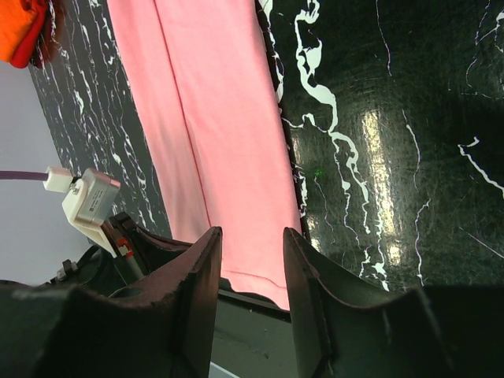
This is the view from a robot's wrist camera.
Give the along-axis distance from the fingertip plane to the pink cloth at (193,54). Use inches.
8.5
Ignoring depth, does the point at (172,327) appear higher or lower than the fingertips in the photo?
lower
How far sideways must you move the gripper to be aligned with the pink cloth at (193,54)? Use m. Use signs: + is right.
-0.058
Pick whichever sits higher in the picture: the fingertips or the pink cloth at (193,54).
the pink cloth at (193,54)
